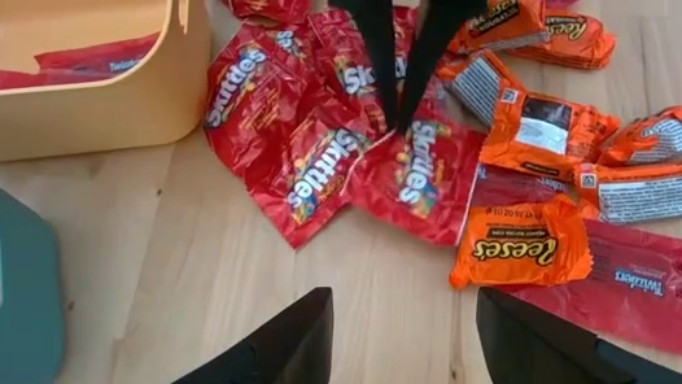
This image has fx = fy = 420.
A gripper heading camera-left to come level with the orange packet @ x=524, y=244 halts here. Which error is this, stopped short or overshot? overshot
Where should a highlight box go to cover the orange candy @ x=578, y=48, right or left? right
